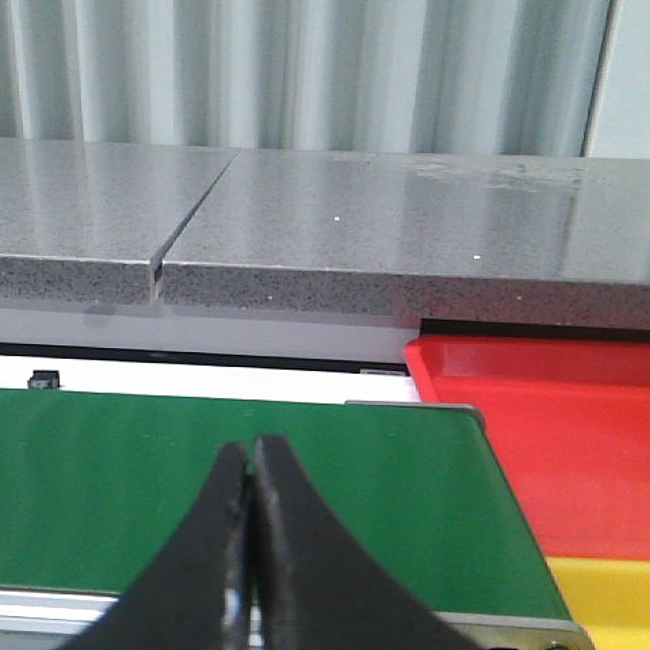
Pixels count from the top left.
(1) Determine if the end effector, advanced 400 millimeters along its pointing direction, would still be short of the yellow tray at (630, 601). Yes or no?
Solution: No
(2) Please report the left/right offset of the yellow tray at (630, 601) from the gripper.
Solution: My estimate is 181 millimeters right.
(3) The red plastic tray at (576, 434): left or right of the hand?
Solution: Confirmed: right.
(4) How far is it, along the gripper's heading, from the fingertips to the red plastic tray at (576, 434)?
Solution: The red plastic tray at (576, 434): 327 millimeters.
